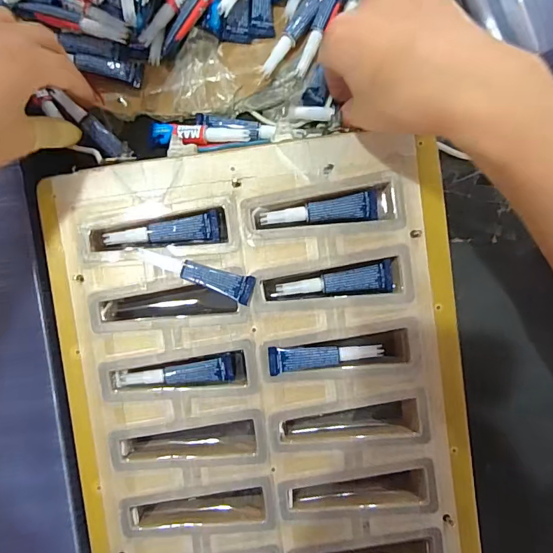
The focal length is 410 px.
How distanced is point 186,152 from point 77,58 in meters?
0.112

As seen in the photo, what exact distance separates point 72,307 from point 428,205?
0.839 ft

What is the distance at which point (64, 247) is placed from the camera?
0.280 m

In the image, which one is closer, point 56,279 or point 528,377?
point 56,279

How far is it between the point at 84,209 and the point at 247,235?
0.114 meters

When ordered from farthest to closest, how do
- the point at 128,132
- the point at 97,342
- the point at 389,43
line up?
the point at 128,132 > the point at 97,342 > the point at 389,43

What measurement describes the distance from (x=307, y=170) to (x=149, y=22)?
0.158m

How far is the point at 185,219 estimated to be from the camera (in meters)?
0.285

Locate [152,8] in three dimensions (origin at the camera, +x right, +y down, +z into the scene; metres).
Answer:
(-0.088, -0.188, 0.297)

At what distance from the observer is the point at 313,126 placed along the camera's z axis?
32.0cm

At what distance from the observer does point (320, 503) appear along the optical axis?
29.2 centimetres

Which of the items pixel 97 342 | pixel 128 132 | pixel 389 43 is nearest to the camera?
pixel 389 43

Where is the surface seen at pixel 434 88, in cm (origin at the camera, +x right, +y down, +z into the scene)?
(7.3, -8.7, 20.3)

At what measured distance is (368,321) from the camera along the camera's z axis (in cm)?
28.6

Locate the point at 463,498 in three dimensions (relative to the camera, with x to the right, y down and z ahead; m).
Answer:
(0.131, 0.156, 0.288)

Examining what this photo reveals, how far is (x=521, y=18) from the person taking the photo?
0.305 metres

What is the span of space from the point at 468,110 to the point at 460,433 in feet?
0.684

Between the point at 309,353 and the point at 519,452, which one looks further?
the point at 519,452

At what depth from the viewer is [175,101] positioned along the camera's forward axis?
319 mm

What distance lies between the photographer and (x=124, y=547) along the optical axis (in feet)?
0.913

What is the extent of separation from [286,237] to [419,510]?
21.3cm

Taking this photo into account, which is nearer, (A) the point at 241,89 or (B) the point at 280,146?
(B) the point at 280,146

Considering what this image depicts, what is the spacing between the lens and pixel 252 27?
1.034 ft
